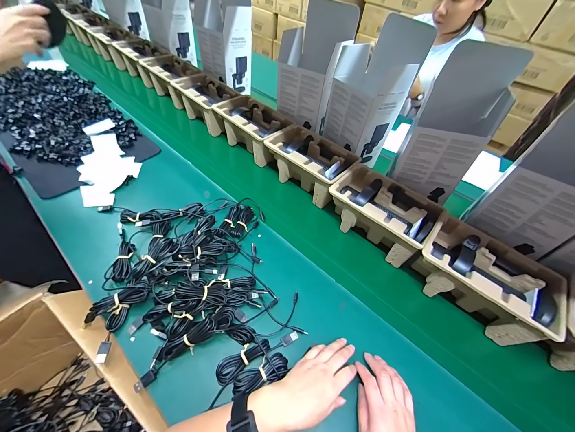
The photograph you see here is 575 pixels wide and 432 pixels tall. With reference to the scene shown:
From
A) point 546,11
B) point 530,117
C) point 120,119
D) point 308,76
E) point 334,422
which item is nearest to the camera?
point 334,422

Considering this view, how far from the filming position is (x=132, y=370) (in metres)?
0.381

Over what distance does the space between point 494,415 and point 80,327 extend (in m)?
0.696

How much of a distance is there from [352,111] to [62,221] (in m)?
0.736

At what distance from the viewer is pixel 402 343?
430 mm

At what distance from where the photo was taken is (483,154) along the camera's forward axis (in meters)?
0.936

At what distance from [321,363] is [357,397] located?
85 millimetres

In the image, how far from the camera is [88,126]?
2.386ft

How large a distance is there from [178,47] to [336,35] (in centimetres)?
73.2

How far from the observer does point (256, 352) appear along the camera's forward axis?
39.4 centimetres

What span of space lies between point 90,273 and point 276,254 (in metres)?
0.363

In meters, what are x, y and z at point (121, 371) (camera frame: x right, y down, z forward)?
(-0.266, 0.247, 0.386)

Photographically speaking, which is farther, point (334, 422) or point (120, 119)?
point (120, 119)

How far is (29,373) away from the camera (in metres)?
0.523

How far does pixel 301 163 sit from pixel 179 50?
887 millimetres

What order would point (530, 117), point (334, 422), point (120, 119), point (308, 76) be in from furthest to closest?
1. point (530, 117)
2. point (120, 119)
3. point (308, 76)
4. point (334, 422)

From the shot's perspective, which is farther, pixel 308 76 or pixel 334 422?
pixel 308 76

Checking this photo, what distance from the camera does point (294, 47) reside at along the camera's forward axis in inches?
27.86

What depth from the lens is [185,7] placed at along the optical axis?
953 millimetres

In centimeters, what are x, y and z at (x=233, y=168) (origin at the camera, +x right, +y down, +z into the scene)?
(-18.3, -16.2, 82.4)

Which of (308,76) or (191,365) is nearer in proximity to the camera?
(191,365)

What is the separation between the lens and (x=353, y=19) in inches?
24.40

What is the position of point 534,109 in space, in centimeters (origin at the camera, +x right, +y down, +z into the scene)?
(140.7, -60.8, 137.5)
